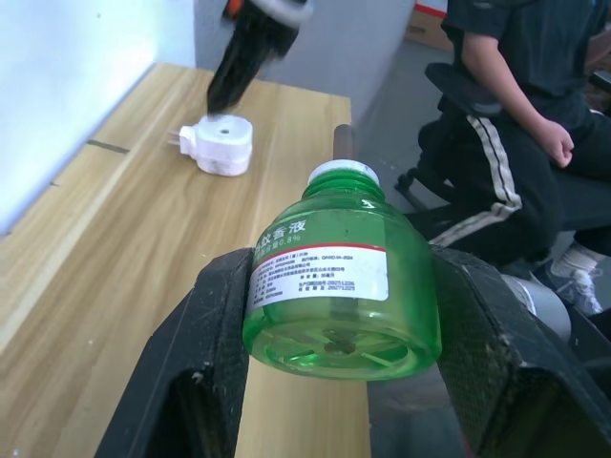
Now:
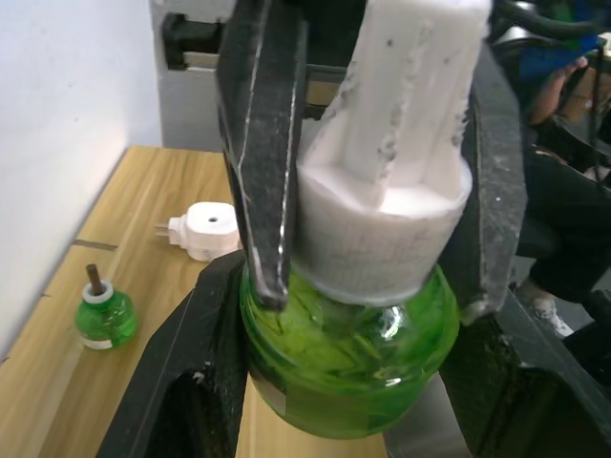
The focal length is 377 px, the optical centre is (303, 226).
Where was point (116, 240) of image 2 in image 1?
[129, 145]
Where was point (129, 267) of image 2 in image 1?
[137, 170]
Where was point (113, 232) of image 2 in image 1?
[127, 137]
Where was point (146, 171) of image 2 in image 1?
[170, 87]
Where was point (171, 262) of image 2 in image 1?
[179, 171]
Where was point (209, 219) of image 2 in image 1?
[221, 131]
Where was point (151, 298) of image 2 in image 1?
[154, 199]
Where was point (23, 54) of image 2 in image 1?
out of view
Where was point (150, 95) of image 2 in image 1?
[185, 17]
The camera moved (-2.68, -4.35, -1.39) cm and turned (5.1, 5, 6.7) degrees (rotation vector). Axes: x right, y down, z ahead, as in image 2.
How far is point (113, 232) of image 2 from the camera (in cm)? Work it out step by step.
Match in image 1: (127, 137)
Lens distortion: small
With the camera's turn undone = (127, 137) rotated by (-5.1, -5, -6.7) degrees = (80, 192)
Shift in y = 192 - 232 = -40 px
Pixels from centre = 192 - 226 = -34 px
Depth = (focal length * move down - pixels from centre * move ahead) / shift = (377 * (-4.35) - (-34) * (-1.39)) / (-40) = (-1639.95 - 47.26) / (-40) = -1687.21 / (-40) = 42.2 cm
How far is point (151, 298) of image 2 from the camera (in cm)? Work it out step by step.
Match in image 1: (154, 199)
Lens distortion: small
With the camera's turn undone = (154, 199) rotated by (-5.1, -5, -6.7) degrees = (114, 252)
Shift in y = 252 - 298 = -46 px
Pixels from centre = 252 - 226 = 26 px
Depth = (focal length * move down - pixels from centre * move ahead) / shift = (377 * (-4.35) - 26 * (-1.39)) / (-46) = (-1639.95 - (-36.14)) / (-46) = -1603.81 / (-46) = 34.9 cm
